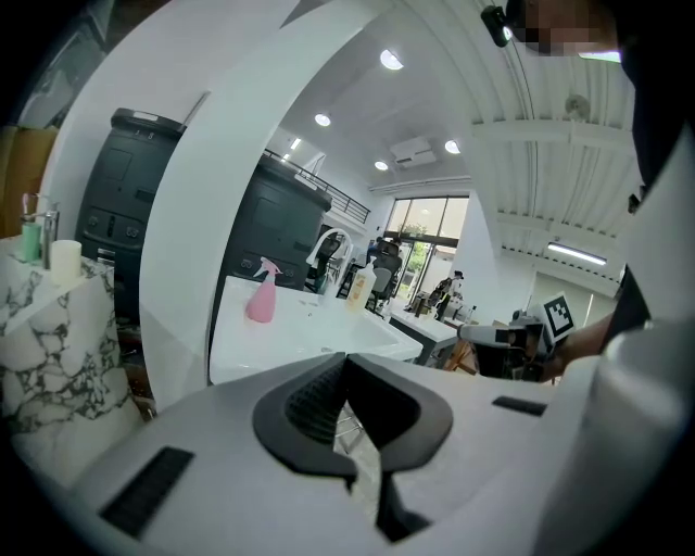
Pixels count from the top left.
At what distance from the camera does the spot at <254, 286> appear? 59.9 cm
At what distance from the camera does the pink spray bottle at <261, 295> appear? 49.3 cm
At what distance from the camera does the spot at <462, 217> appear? 505.2 cm
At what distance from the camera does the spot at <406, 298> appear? 602.8 cm
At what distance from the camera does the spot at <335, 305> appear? 81.3 cm
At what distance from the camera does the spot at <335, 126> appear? 443.9 cm
